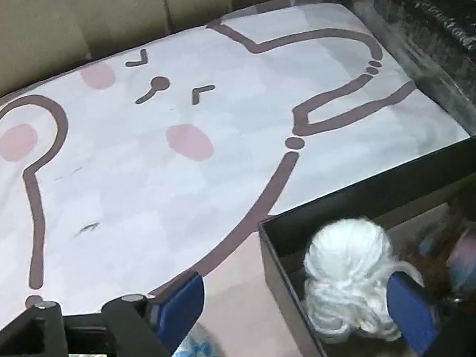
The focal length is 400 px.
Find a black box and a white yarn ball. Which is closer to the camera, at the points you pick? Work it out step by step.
Black box: pixel (401, 195), depth ≈ 23.7 cm
White yarn ball: pixel (350, 260), depth ≈ 19.5 cm
Depths: 19.5 < 23.7
Closer to the camera: white yarn ball
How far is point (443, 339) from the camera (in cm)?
8.0
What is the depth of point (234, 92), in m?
0.337
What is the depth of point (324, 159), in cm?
29.9
